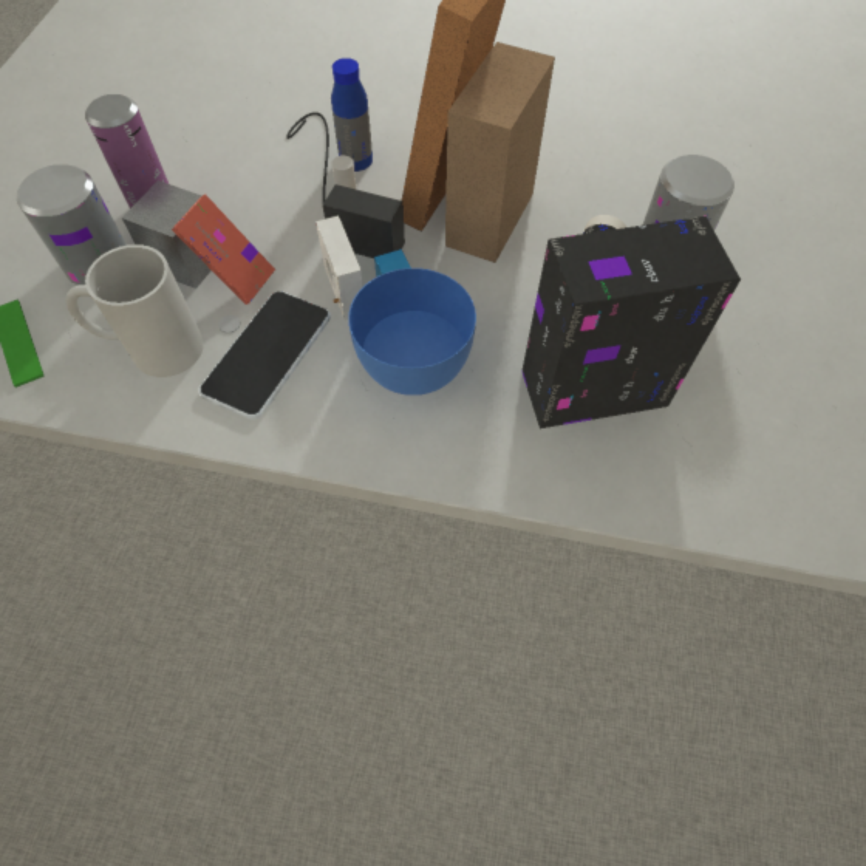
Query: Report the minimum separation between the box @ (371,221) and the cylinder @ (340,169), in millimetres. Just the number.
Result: 52
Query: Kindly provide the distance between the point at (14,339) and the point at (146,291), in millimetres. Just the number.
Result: 161
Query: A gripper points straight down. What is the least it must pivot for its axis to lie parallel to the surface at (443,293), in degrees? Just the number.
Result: 5
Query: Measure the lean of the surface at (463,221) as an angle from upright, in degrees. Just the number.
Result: 0
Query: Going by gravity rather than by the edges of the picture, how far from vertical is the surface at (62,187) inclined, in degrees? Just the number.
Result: 90
